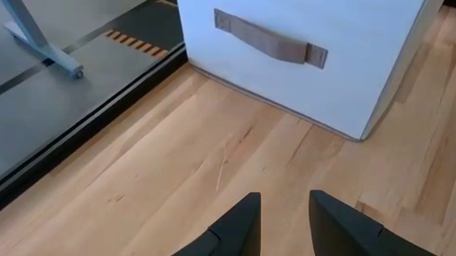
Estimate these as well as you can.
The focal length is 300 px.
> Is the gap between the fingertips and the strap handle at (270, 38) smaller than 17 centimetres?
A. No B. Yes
A
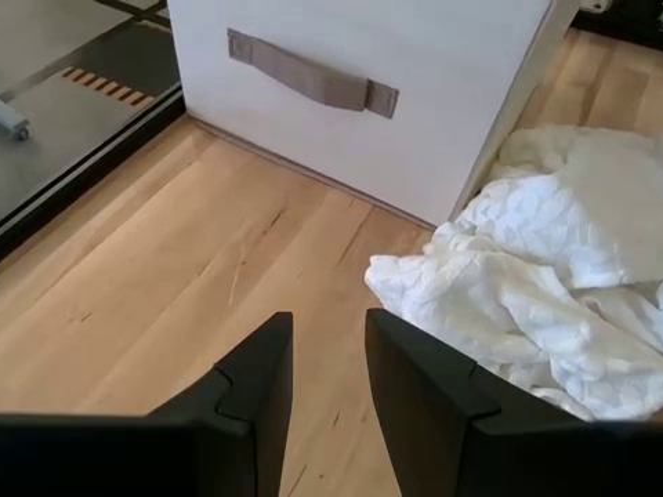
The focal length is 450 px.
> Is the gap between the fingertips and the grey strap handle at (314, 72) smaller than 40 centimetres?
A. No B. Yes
B
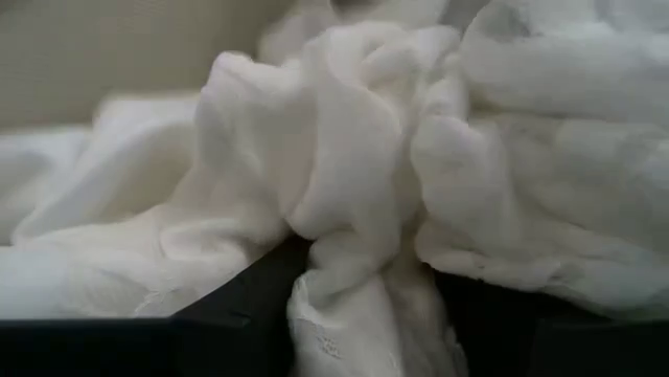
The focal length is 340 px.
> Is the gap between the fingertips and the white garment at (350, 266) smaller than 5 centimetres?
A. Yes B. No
A
